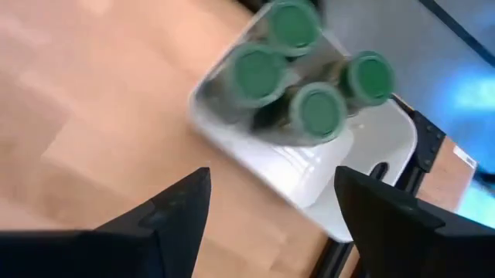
Which side should I shove the white tray at pixel [375, 141] from, right or left, so it slides out of the frame across the closer side edge?
Answer:
left
Where, left or right, would the green-lidded jar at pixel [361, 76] be in a top-bottom flipped copy of the picture?
Answer:
right
